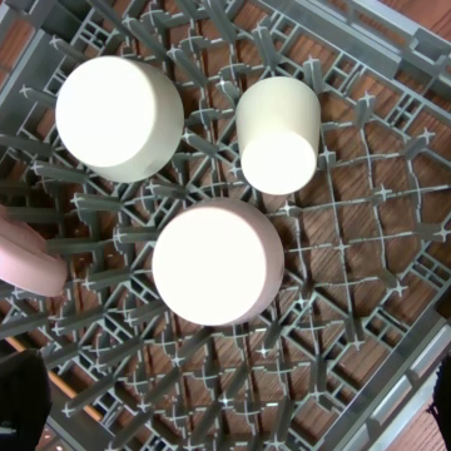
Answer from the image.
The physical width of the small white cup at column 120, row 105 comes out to 11 cm.
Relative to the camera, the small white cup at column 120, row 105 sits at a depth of 35 cm.
